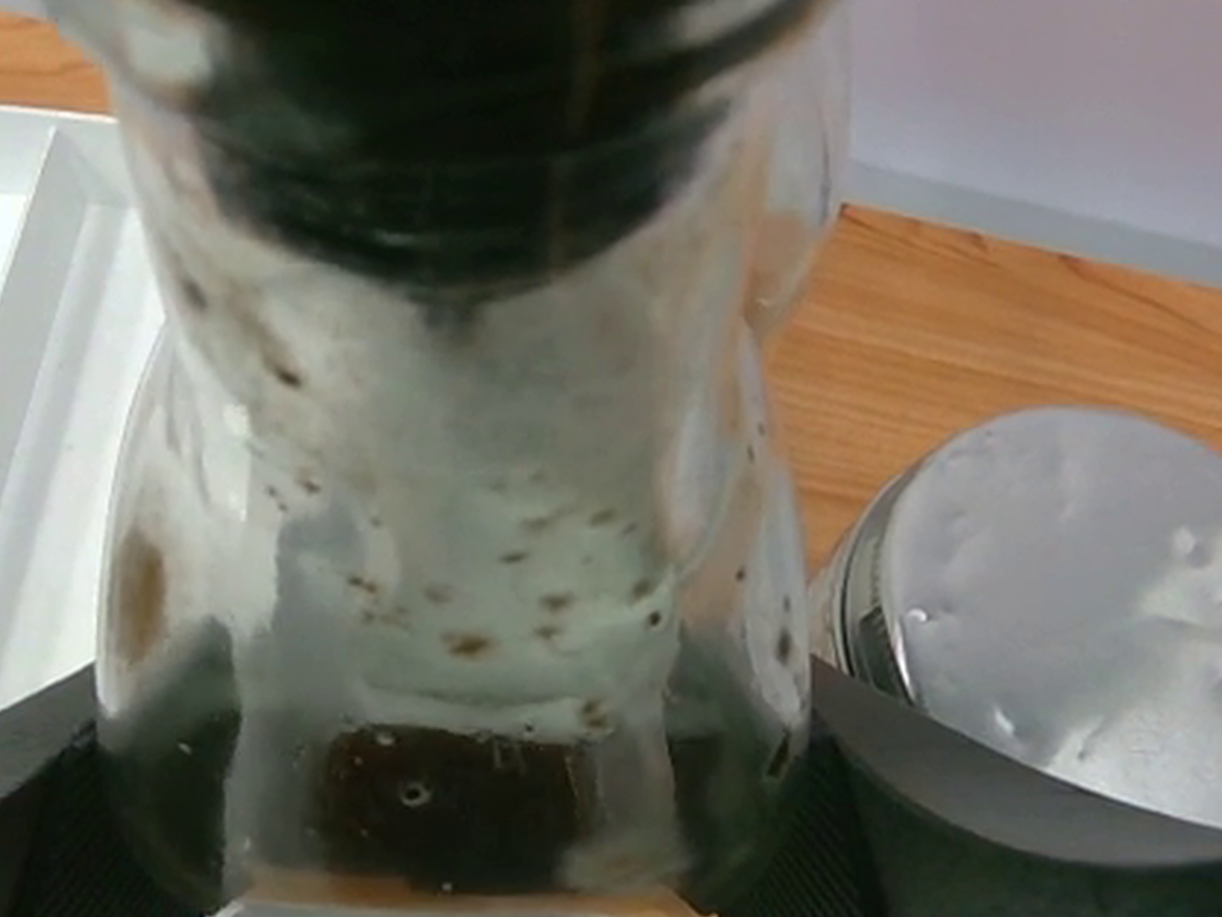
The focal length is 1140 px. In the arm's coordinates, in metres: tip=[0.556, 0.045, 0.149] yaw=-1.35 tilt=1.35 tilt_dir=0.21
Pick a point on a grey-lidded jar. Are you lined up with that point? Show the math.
Grey-lidded jar: at (1071, 584)
Spot straight below the gripper: (439, 810)
Gap right in the image ≈ 0.069 m
Gap up in the image ≈ -0.001 m
Image right, in the arm's axes = (cos(yaw), sin(yaw)) = (cos(-1.35), sin(-1.35)) = (0.219, -0.976)
Image up, in the arm's axes = (-sin(yaw), cos(yaw)) = (0.976, 0.219)
Move = gap right × image right + gap up × image up = 0.069 × (0.219, -0.976) + (-0.001) × (0.976, 0.219) = (0.014, -0.068) m
Goal = tip + move = (0.556, 0.045) + (0.014, -0.068) = (0.570, -0.023) m
Distance to move = √(0.014² + (-0.068)²) = 0.069 m
Lined up (within 0.02 m)? 0.069 ≥ 0.02, so no
